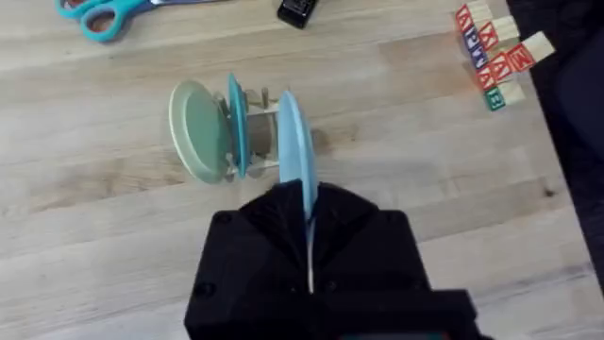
Of the pair the spot at pixel x=257, y=167 and the pale yellow-cream plate at x=196, y=130, the one farther out is the spot at pixel x=257, y=167.
The segment joining the darker teal plate at x=237, y=124 and the pale yellow-cream plate at x=196, y=130 has a length of 0.042 metres.
The depth offset of the spot at pixel x=159, y=316 relative to the darker teal plate at x=237, y=124 is 0.062 metres.
Seen from the camera, the spot at pixel x=187, y=201 lies at a depth of 0.423 metres.
